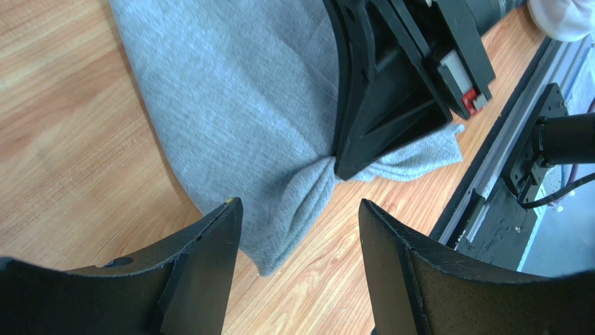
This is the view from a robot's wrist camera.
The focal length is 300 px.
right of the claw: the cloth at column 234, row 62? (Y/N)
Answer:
N.
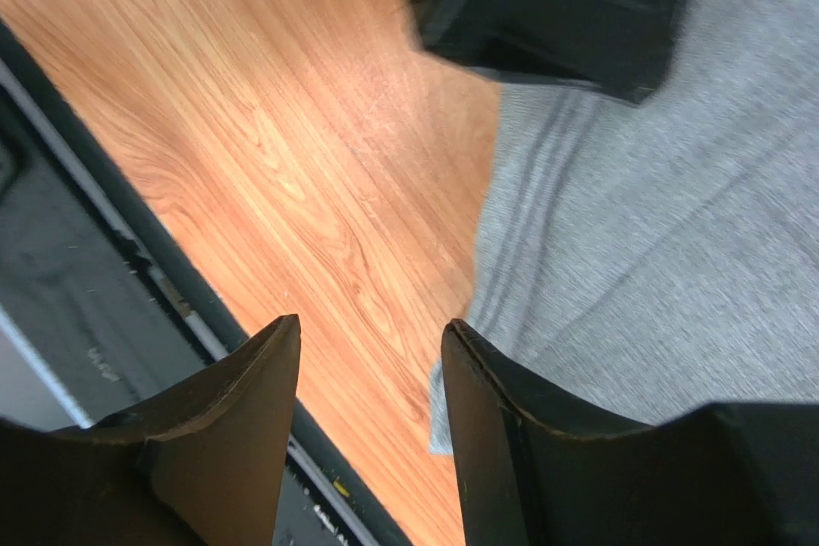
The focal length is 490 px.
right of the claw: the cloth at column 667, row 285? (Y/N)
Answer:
Y.
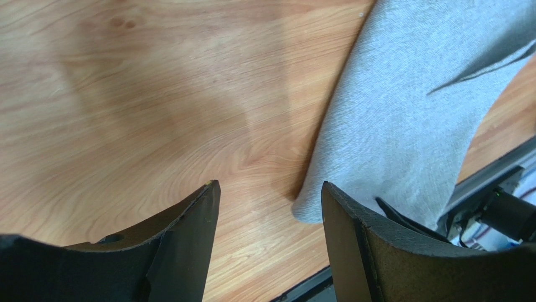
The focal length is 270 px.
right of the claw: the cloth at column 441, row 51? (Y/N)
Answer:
Y.
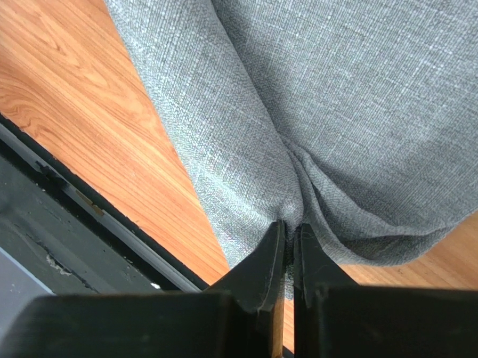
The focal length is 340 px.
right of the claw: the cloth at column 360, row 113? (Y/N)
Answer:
Y.
